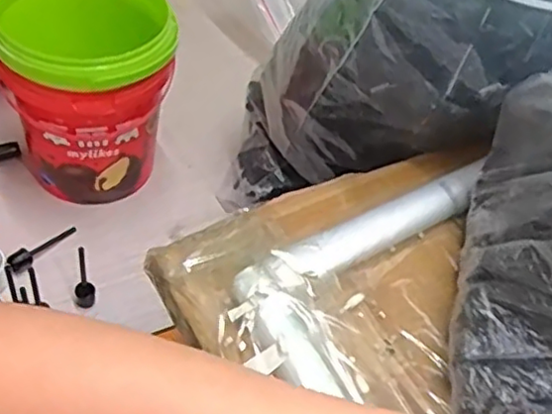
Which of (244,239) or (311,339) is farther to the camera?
(244,239)

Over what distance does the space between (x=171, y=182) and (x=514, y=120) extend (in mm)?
312

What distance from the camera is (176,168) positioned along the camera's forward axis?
1.966ft

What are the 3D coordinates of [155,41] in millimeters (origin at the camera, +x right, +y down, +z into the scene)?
(-86, -117, 474)

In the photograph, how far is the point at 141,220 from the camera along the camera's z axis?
565 millimetres

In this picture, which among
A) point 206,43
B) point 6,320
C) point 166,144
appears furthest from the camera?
point 206,43

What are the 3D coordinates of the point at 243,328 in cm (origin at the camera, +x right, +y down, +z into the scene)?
(-1.7, 6.2, 33.4)

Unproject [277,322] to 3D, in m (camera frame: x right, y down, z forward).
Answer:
(0.001, 0.058, 0.331)

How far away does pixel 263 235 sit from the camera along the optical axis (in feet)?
1.269

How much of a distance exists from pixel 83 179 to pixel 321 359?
0.293 metres

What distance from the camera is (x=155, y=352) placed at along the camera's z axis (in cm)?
26.4

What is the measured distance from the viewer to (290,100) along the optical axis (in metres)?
0.476

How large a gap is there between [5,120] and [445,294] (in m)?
0.440

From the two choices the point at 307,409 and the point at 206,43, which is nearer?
the point at 307,409

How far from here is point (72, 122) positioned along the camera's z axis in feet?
1.583

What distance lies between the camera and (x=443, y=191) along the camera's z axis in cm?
40.9

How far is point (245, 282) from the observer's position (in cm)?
35.2

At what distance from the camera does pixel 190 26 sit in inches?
30.88

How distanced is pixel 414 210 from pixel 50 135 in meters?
0.280

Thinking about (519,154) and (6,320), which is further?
(519,154)

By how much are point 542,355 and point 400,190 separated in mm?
144

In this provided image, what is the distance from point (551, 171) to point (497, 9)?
0.412 ft

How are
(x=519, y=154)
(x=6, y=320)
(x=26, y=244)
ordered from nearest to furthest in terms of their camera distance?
1. (x=6, y=320)
2. (x=519, y=154)
3. (x=26, y=244)
